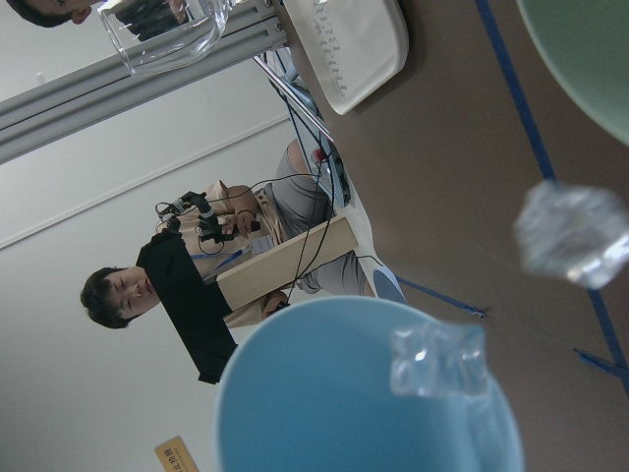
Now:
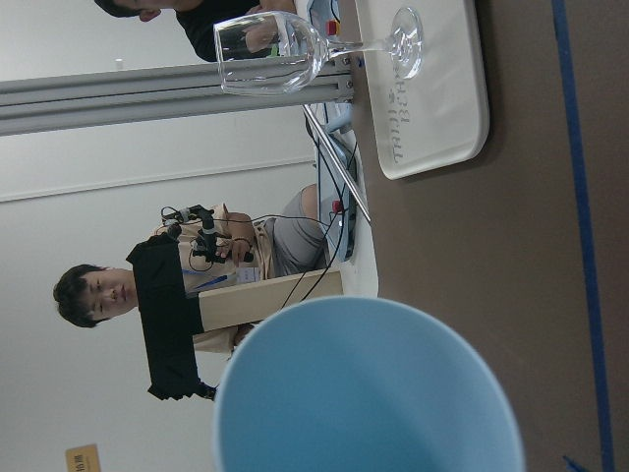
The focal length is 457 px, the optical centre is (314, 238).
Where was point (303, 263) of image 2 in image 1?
[309, 218]
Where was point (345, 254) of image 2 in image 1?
[343, 199]
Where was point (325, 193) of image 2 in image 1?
[307, 144]
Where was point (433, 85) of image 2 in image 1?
[347, 1]
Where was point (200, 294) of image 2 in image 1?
[218, 277]
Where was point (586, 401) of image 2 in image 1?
[575, 291]
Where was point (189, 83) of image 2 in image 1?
[114, 78]
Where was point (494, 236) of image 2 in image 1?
[448, 145]
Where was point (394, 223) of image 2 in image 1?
[363, 158]
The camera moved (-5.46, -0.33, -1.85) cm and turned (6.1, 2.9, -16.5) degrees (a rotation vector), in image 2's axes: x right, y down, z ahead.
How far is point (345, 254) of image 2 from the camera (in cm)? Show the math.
Match in image 1: (343, 199)
Lens distortion: small
Corrected for the turn = (343, 199) rotated by (-6.1, -2.9, 16.5) degrees = (323, 254)
Disparity in x = 323 - 345 = -22 px
Pixels from centre = 323 - 314 = 9 px
Depth = (focal length * move right - pixels from centre * move ahead) / disparity = (457 * (-5.46) - 9 * (-1.85)) / (-22) = (-2495.22 - (-16.65)) / (-22) = -2478.57 / (-22) = 112.7 cm
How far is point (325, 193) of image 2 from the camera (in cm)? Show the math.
Match in image 1: (307, 144)
Lens distortion: small
Corrected for the turn = (307, 144) rotated by (-6.1, -2.9, 16.5) degrees = (304, 192)
Disparity in x = 304 - 325 = -21 px
Pixels from centre = 304 - 314 = -10 px
Depth = (focal length * move right - pixels from centre * move ahead) / disparity = (457 * (-5.46) - (-10) * (-1.85)) / (-21) = (-2495.22 - 18.5) / (-21) = -2513.72 / (-21) = 119.7 cm
